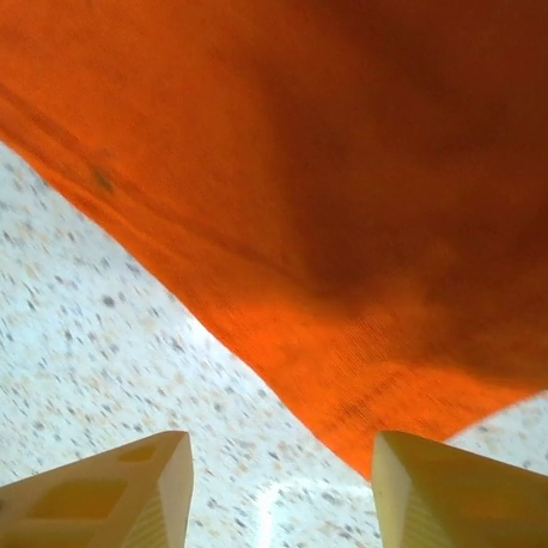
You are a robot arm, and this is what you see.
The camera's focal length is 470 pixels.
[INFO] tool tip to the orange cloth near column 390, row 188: 58 mm.
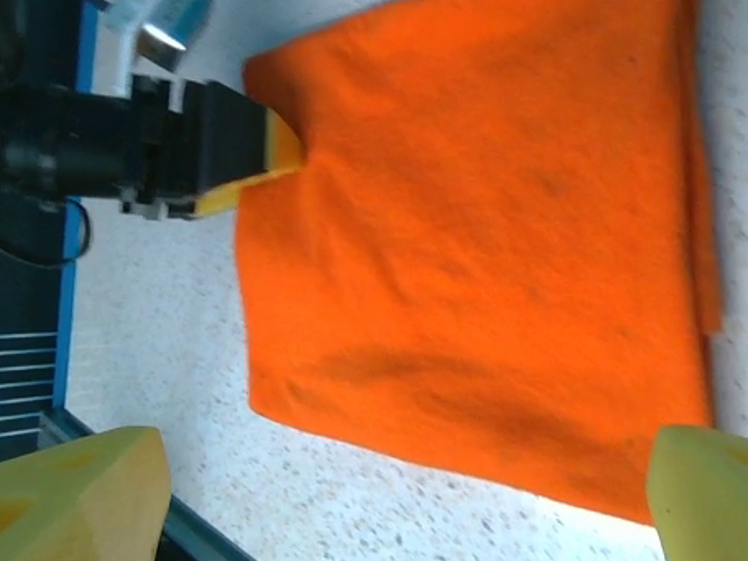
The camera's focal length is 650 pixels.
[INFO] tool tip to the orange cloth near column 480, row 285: 195 mm.
